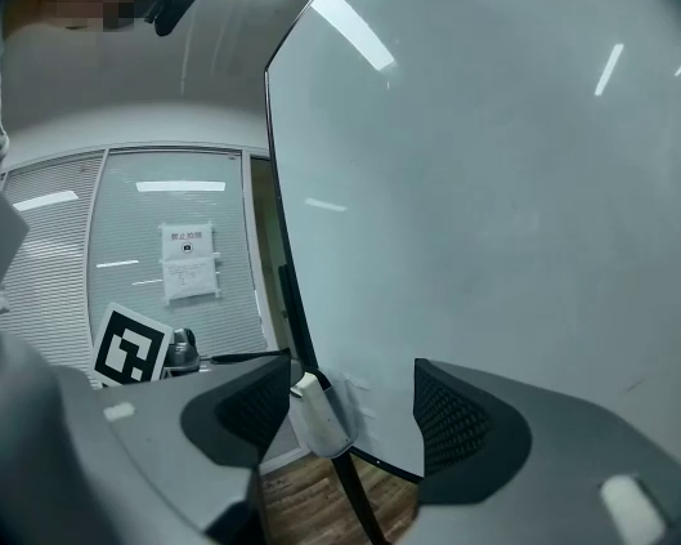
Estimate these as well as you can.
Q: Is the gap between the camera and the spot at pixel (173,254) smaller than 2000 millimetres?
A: Yep.
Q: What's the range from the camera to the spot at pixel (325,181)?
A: 226 millimetres.
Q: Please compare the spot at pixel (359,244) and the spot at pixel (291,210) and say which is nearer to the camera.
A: The spot at pixel (359,244).
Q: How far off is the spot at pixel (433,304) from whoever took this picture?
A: 144 millimetres.
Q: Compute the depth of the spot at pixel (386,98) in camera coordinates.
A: 145 millimetres.
